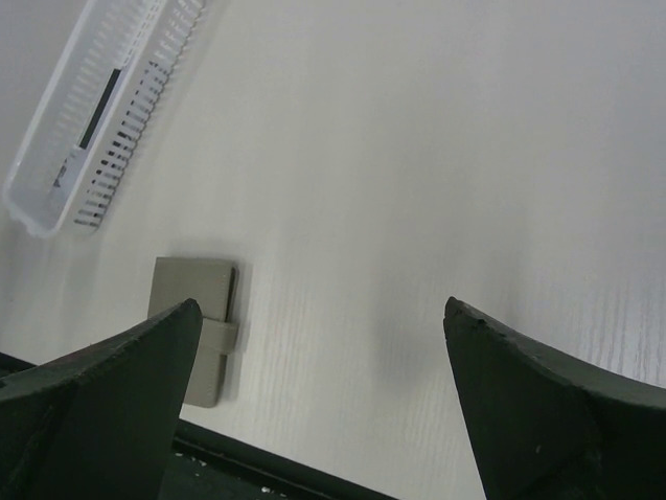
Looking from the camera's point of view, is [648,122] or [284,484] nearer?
[648,122]

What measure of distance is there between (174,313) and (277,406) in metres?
0.18

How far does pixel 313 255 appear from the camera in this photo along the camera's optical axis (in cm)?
28.4

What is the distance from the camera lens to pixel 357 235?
0.27 meters

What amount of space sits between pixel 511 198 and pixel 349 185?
0.10 meters

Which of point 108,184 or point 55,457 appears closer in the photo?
point 55,457

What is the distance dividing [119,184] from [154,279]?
0.12 meters

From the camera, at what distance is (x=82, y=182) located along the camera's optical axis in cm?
34.2

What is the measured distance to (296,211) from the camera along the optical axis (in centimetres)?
29.6

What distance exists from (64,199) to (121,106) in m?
0.13

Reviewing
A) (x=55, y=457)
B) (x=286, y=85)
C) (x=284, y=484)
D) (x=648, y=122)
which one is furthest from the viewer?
(x=286, y=85)

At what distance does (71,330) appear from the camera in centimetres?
37.6

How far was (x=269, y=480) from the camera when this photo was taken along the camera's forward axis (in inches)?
10.57

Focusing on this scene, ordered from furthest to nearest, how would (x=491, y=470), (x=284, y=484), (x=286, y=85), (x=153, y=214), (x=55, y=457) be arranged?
(x=153, y=214) → (x=286, y=85) → (x=284, y=484) → (x=491, y=470) → (x=55, y=457)

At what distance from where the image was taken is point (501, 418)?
10.2 centimetres

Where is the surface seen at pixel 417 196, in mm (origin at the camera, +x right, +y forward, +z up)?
(54, 261, 34)

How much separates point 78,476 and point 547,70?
0.932 ft

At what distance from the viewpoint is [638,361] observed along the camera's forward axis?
0.20 metres

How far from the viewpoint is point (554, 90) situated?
0.24 metres

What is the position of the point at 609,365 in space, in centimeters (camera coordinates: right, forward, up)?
(13.9, 20.4, -5.8)

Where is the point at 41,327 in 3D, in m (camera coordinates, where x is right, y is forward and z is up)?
(-0.284, 0.393, -0.076)

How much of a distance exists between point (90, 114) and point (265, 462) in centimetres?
37.2

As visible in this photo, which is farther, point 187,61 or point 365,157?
point 187,61
